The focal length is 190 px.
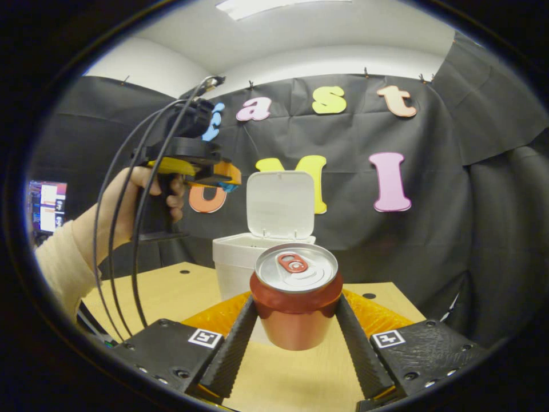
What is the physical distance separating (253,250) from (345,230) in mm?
546

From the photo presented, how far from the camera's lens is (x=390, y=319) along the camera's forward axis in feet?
0.240

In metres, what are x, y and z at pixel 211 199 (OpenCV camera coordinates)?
(-0.353, -0.040, 0.983)

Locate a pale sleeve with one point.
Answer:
(59, 266)

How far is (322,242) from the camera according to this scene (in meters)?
0.771

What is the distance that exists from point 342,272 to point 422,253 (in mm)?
392

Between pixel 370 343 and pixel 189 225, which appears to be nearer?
pixel 370 343

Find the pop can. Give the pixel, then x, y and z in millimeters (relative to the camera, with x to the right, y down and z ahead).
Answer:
(296, 297), at (12, 63, 97)

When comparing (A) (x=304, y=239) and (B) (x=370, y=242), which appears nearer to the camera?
(A) (x=304, y=239)

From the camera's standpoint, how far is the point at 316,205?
806mm

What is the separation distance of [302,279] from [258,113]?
1117 millimetres

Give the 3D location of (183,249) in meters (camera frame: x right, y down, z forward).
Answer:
(-0.581, 0.301, 1.020)

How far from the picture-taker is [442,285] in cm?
50.3

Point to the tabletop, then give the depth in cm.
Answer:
[160, 292], 54.8 cm

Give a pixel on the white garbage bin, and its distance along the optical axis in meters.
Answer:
[231, 269], 0.331 meters

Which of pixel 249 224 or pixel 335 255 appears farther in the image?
pixel 335 255

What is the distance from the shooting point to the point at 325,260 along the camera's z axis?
0.397 ft

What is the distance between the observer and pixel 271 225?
1.684 feet

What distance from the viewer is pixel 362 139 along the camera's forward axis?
75.4cm

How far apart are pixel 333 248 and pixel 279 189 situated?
1.432 feet

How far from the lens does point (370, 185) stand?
0.708 metres
